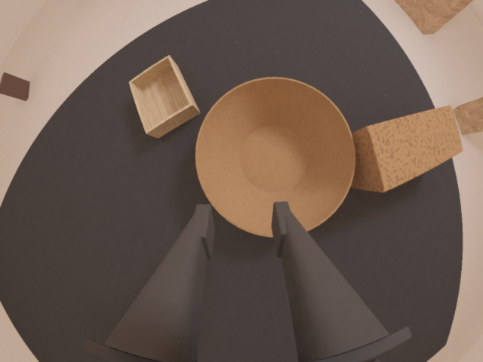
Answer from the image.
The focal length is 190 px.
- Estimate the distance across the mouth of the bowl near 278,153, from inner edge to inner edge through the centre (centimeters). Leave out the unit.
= 12.0
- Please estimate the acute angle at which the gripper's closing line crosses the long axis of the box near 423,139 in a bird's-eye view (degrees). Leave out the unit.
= 15
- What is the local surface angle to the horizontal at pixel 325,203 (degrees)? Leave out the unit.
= 58
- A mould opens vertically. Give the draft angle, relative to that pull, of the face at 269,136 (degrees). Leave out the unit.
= 90
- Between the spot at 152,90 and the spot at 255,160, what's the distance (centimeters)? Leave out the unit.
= 13.7
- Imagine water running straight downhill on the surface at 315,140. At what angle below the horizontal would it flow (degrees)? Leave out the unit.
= 48
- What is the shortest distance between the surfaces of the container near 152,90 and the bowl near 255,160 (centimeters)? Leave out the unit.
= 2.7
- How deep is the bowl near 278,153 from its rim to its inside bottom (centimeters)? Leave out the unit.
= 3.9
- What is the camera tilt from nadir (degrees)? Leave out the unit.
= 5
